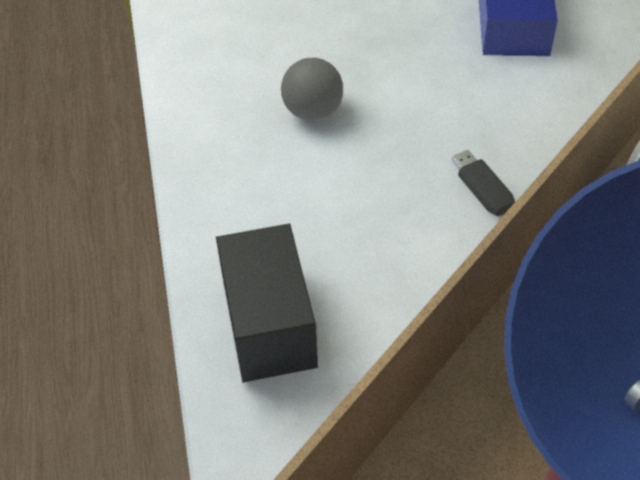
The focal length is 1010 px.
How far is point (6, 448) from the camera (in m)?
1.40
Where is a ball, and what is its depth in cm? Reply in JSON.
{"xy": [312, 89], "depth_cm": 61.4}
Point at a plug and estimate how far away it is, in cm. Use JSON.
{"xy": [483, 183], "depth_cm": 59.5}
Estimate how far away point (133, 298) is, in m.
1.56
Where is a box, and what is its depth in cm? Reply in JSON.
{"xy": [267, 302], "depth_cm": 50.5}
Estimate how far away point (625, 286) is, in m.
0.47
